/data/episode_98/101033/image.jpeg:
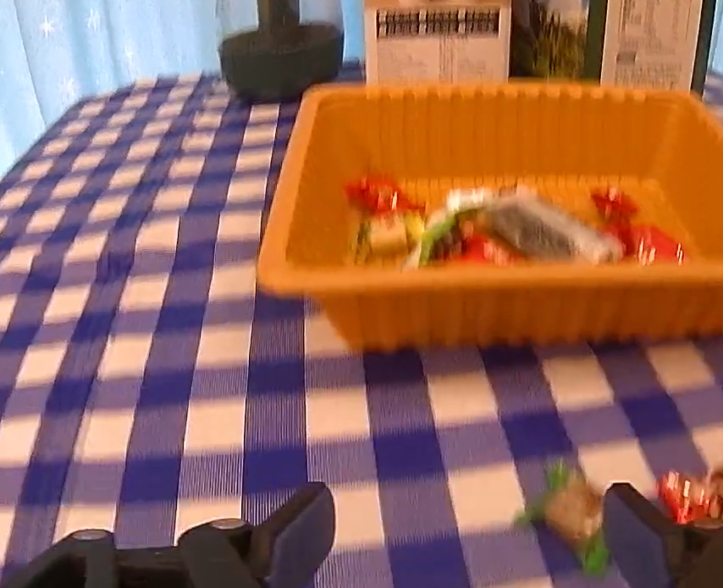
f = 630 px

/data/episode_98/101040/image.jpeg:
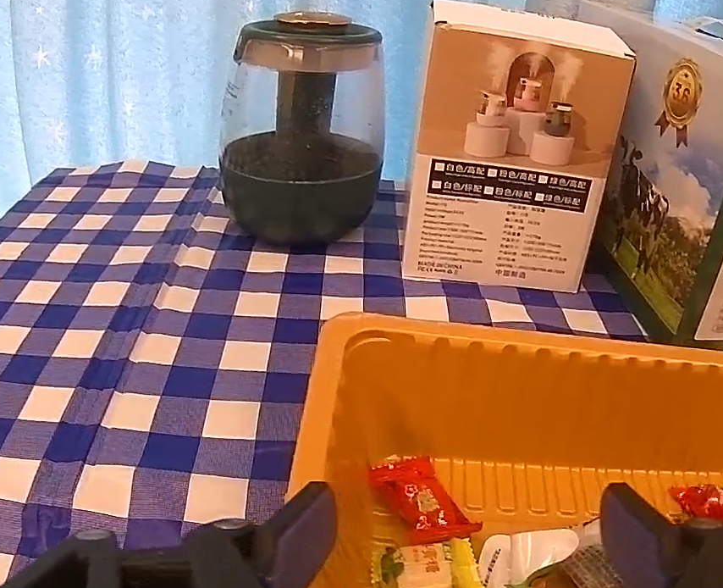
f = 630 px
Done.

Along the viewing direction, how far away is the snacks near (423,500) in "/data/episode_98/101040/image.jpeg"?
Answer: Roughly 25.9 cm
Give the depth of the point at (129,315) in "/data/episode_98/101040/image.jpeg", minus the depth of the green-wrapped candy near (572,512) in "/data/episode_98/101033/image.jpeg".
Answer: 18.1 cm
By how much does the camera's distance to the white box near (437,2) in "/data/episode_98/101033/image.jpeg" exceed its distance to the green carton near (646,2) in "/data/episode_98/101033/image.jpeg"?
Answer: Roughly 7.6 cm
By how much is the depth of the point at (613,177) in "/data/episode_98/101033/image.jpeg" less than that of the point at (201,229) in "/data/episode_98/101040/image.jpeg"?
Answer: 7.7 cm
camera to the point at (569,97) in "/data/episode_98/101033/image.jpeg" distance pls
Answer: Roughly 39.4 cm
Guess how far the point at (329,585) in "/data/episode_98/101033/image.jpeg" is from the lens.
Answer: Roughly 21.1 cm
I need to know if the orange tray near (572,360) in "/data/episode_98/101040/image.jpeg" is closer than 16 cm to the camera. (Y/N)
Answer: N
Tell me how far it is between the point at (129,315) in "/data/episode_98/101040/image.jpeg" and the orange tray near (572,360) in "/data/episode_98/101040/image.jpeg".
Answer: Roughly 27.2 cm
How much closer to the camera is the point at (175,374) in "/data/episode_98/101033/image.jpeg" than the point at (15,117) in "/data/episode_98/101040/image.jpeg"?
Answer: 55.0 cm
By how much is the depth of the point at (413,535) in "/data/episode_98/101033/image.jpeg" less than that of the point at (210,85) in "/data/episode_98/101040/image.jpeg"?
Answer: 53.1 cm
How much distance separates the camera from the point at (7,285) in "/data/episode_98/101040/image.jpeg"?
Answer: Roughly 41.2 cm
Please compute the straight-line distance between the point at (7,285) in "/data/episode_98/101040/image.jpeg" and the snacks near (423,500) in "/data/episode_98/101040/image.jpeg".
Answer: Roughly 33.9 cm
